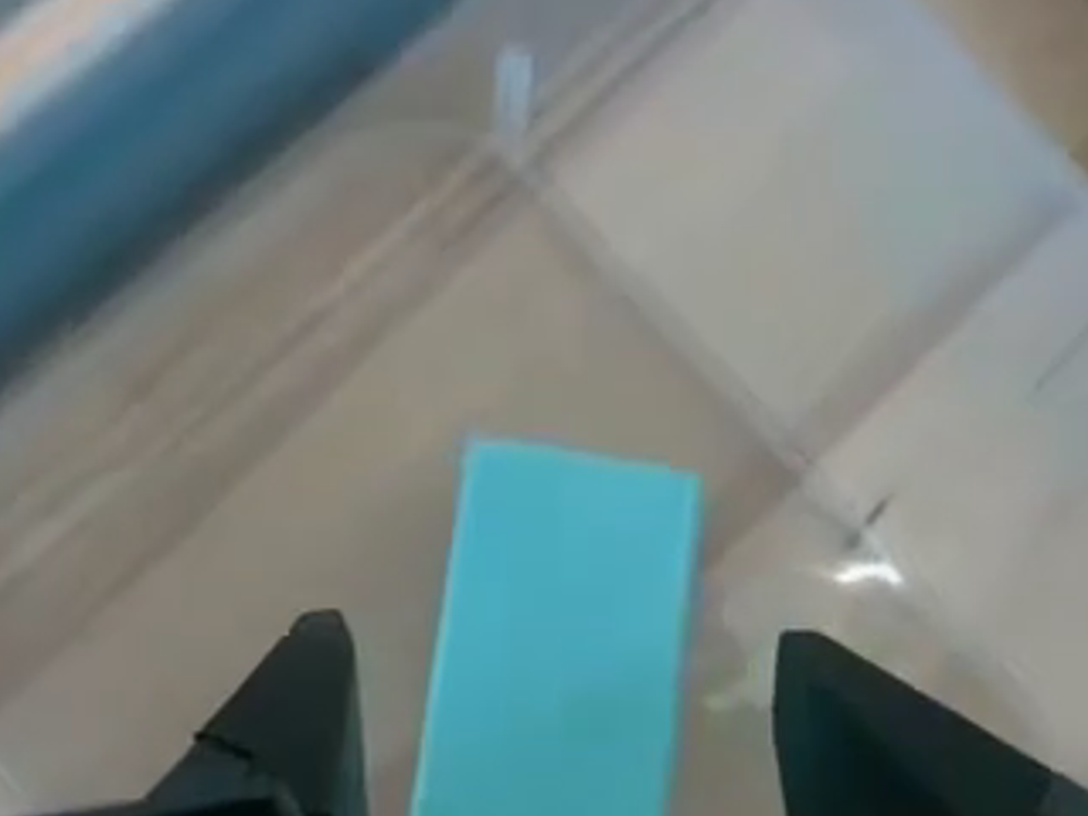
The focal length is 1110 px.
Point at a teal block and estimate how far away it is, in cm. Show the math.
Pixel: (559, 766)
Opposite edges: (429, 692), (678, 727)
Size in the image = sqrt((678 - 429)**2 + (727 - 692)**2) = 251 px
Real size ~ 3.0 cm
Distance from the camera = focal length * real size / size in the image = 1110 * 3.0 / 251 = 13.3 cm
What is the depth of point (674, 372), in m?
0.174
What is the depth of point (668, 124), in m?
0.180
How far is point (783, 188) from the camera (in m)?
0.179
